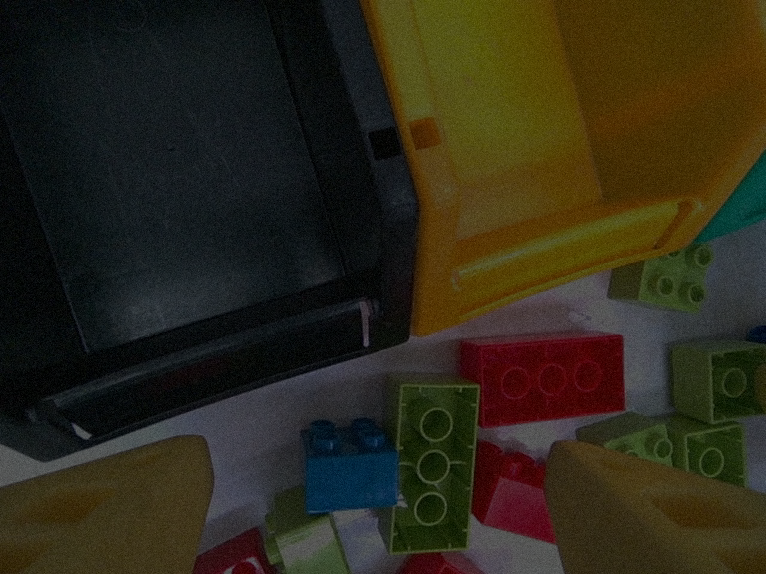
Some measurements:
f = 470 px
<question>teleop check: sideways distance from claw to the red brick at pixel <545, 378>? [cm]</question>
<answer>6.7cm right</answer>
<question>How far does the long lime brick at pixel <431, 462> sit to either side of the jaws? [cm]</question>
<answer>2.0cm right</answer>
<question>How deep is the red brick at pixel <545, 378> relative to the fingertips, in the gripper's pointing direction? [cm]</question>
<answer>8.7cm</answer>
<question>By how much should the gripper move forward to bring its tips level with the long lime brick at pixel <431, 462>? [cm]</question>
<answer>6.4cm</answer>
